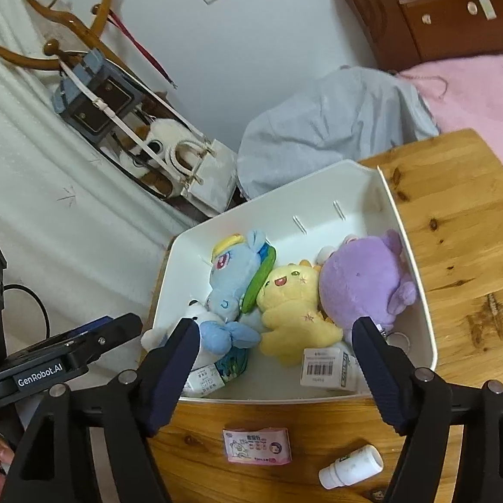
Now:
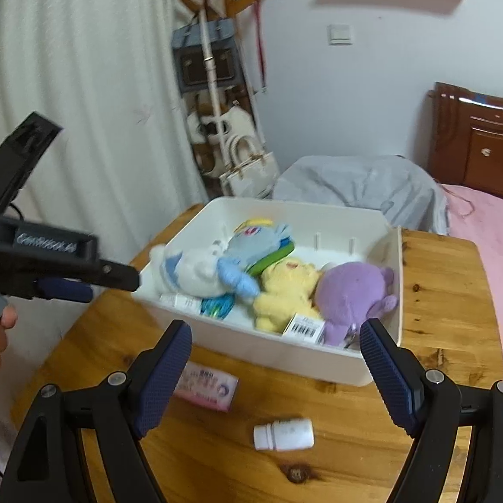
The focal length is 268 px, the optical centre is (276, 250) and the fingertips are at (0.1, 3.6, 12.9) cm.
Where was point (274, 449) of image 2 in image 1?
[345, 486]
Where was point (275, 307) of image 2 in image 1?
[283, 345]
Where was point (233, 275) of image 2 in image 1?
[221, 340]
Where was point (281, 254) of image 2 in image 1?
[265, 269]
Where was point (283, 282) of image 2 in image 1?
[280, 308]
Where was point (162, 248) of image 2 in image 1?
[150, 333]
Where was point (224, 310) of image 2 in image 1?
[242, 360]
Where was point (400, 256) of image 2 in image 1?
[395, 200]
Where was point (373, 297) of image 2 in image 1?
[387, 286]
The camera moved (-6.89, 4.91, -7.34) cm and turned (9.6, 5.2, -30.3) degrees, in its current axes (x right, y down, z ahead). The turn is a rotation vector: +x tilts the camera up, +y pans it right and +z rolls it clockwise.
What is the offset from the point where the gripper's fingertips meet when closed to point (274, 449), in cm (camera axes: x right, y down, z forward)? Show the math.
Match in image 1: (345, 486)
Lens distortion: too large to triangulate
Depth by eye: about 21.1 cm
Right of the camera: about -0.3 cm
Down from the camera: about 19.7 cm
From the fingertips = (right, down, depth) - fingertips = (-0.3, 19.7, 21.1) - (0.1, 3.6, 12.9) = (-0.4, 16.1, 8.2) cm
Would closing now pinch that exact spot? no
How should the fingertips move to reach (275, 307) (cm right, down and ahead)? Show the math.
Match in image 1: (283, 345)
Lens distortion: small
With the camera's turn undone = (283, 345) rotated by (-9.6, -5.2, 30.3) degrees = (194, 381)
Shift in x = 194 - 275 = -81 px
Pixels from centre = 194 - 276 = -82 px
Depth = (focal length * move right - pixels from centre * move ahead) / shift = (268 * (-6.89) - (-82) * (-7.34)) / (-81) = (-1846.52 - 601.88) / (-81) = -2448.4 / (-81) = 30.2 cm
Right of the camera = (x - centre x) * depth / focal length = (275 - 276) * 30.2 / 268 = -0.1 cm
Down from the camera = (y - centre y) * depth / focal length = (307 - 250) * 30.2 / 268 = 6.4 cm
From the fingertips = (right, down, depth) - fingertips = (-0.1, 6.4, 30.2) - (0.1, 3.6, 12.9) = (-0.2, 2.8, 17.3) cm
Would closing now pinch that exact spot? no
